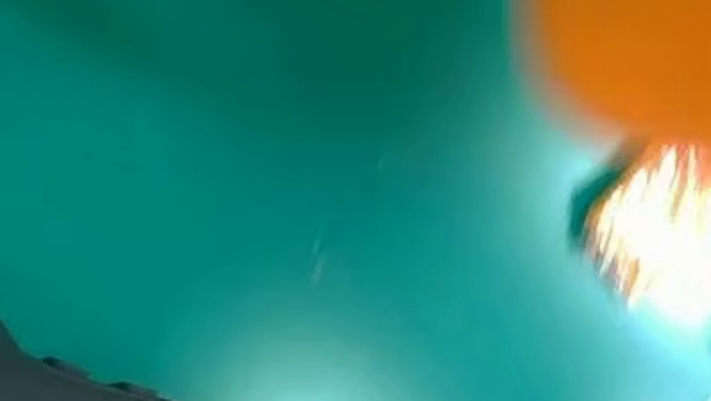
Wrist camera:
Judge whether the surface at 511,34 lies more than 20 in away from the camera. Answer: no
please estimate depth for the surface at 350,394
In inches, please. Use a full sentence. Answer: The camera sees the surface at 350,394 at a depth of 15.4 in.
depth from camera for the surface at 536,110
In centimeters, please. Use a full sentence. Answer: Relative to the camera, the surface at 536,110 sits at a depth of 33.6 cm.
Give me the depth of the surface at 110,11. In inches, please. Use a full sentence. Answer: Relative to the camera, the surface at 110,11 sits at a depth of 9.0 in.
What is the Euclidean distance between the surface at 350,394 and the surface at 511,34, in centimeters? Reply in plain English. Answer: Straight-line distance, the surface at 350,394 to the surface at 511,34: 19.6 cm.
